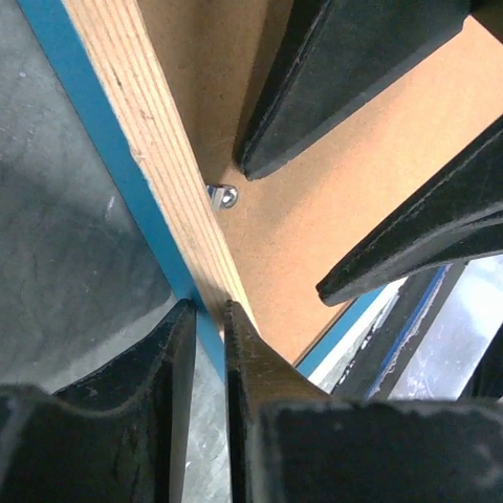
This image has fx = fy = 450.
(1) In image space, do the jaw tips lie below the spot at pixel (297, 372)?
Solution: No.
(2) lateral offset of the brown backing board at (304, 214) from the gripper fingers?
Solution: 3.6 cm right, more or less.
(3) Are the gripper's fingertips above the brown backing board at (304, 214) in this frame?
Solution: No.
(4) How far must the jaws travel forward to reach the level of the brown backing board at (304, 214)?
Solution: The brown backing board at (304, 214) is 4.5 cm ahead.
